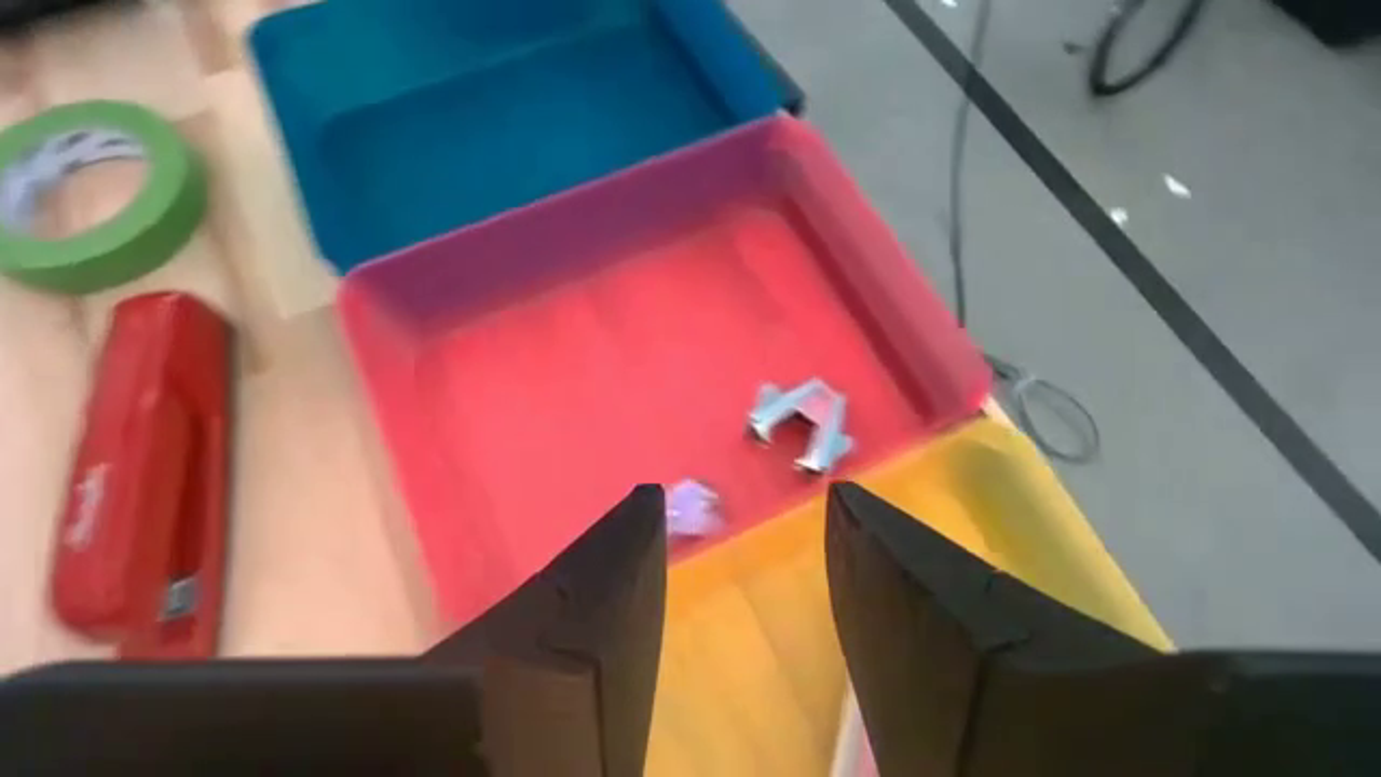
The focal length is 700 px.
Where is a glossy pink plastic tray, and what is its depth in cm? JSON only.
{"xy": [572, 335], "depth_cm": 38.5}
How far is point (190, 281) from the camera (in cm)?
39.2
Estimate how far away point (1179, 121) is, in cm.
158.2
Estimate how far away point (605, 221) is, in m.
0.373
